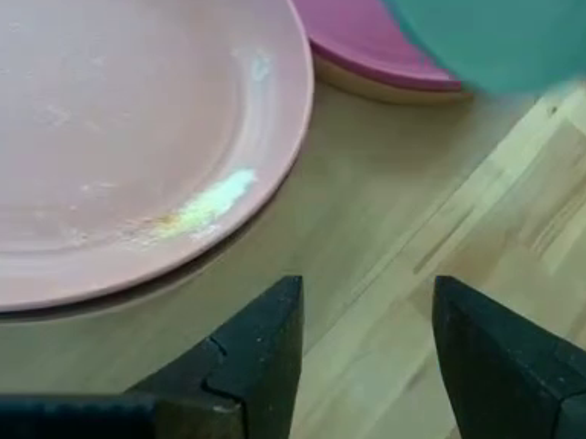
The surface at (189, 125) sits 20 cm from the camera.
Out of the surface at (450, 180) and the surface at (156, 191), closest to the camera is the surface at (156, 191).
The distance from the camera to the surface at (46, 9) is 21 cm.
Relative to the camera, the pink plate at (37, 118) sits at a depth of 18 cm.
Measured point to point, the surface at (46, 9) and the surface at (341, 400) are 28 cm apart.
